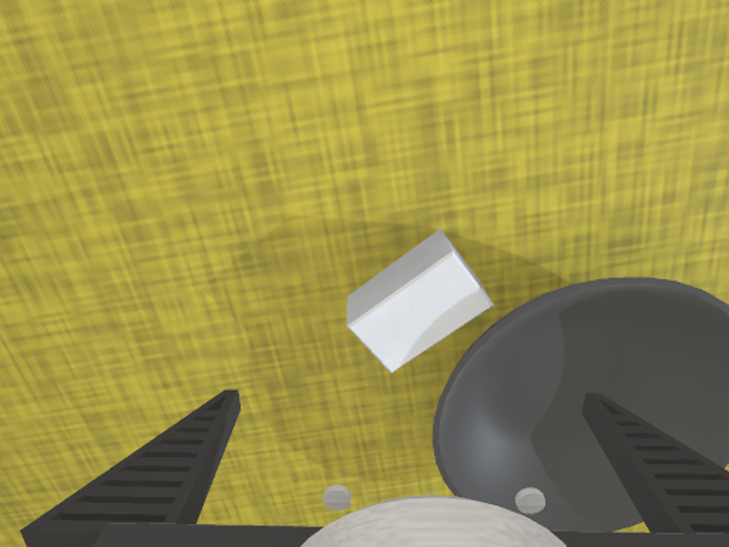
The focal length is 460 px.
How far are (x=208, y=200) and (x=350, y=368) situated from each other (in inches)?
4.30

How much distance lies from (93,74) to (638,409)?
0.991 ft

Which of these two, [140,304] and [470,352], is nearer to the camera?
[470,352]

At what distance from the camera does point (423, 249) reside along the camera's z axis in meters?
0.206

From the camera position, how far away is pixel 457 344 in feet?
0.782

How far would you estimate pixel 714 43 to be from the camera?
18.5 centimetres

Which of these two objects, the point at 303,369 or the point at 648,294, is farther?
the point at 303,369

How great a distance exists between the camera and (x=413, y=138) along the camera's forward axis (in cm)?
19.7

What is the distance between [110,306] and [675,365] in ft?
0.916

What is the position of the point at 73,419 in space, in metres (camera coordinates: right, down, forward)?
(-0.157, 0.079, 0.251)

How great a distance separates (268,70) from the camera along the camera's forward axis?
18.5 cm

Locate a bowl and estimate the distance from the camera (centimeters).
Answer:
[547, 379], 24.4 centimeters

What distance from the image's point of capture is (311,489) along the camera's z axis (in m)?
0.277

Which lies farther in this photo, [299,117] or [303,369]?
[303,369]

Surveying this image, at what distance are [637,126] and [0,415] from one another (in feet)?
1.127

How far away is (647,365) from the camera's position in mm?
240

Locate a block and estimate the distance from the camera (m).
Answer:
[416, 302], 0.194 m

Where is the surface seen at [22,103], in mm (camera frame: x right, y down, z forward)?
(-138, -68, 187)

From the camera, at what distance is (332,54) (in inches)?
7.20
